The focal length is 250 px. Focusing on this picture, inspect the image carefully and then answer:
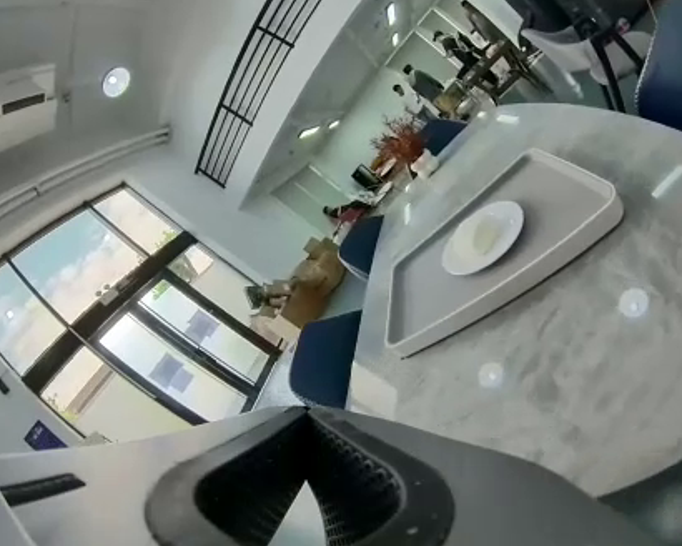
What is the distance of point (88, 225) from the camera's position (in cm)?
286.7

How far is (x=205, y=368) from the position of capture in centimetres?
304.0

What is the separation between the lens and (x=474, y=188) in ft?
1.81

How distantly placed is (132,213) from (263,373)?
3.63 metres

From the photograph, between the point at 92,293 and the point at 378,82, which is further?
the point at 378,82

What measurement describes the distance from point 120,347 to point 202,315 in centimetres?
126.1

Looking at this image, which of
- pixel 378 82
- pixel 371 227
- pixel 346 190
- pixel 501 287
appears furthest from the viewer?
pixel 346 190

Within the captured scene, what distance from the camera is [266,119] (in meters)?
3.83

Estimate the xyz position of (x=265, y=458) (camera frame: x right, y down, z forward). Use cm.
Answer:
(-2.4, 6.3, 7.0)

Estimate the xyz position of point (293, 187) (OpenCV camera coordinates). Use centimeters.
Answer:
(-117.1, -219.1, 616.1)

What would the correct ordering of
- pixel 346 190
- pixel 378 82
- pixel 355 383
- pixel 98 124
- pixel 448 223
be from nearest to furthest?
pixel 355 383 → pixel 448 223 → pixel 98 124 → pixel 378 82 → pixel 346 190

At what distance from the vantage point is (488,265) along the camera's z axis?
1.155 ft

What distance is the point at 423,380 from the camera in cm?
32.9

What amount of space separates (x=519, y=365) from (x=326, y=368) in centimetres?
39.1

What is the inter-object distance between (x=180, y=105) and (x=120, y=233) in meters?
2.77

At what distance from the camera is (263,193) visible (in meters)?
5.49

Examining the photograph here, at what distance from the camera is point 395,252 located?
0.73 m

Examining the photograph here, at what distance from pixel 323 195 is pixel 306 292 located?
12.443ft

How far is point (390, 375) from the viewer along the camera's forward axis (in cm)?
39.3

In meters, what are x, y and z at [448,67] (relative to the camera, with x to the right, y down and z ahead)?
(2.458, -4.478, 4.559)

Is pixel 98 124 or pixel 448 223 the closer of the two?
pixel 448 223

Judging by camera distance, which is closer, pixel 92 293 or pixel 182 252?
pixel 92 293

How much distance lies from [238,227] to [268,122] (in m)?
2.01
